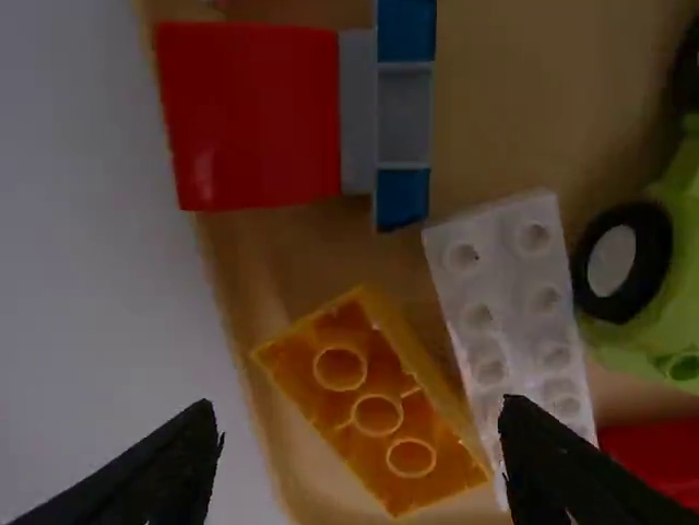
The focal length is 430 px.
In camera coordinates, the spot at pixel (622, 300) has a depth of 0.10 m.
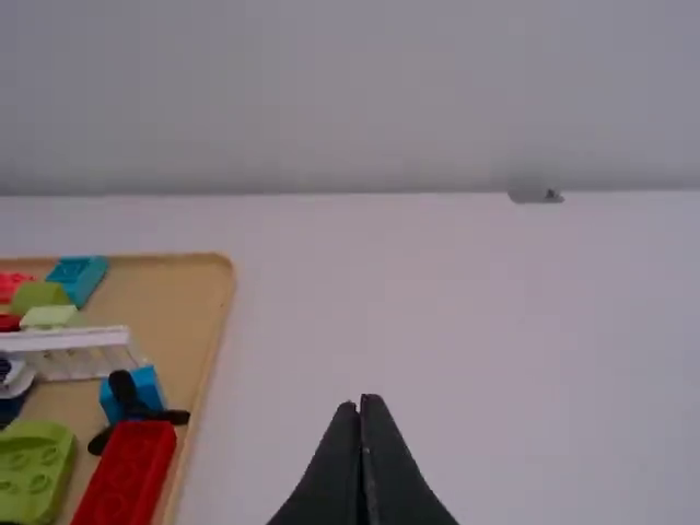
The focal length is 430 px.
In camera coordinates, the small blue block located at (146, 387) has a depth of 0.26 m.
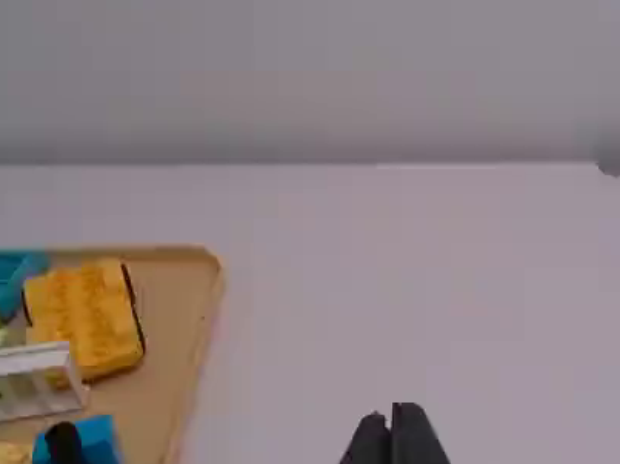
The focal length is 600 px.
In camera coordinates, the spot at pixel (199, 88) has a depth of 0.56 m.
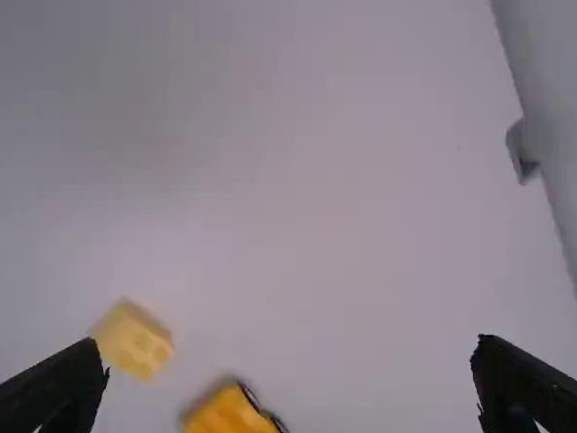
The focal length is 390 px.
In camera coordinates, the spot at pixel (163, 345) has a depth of 0.26 m.
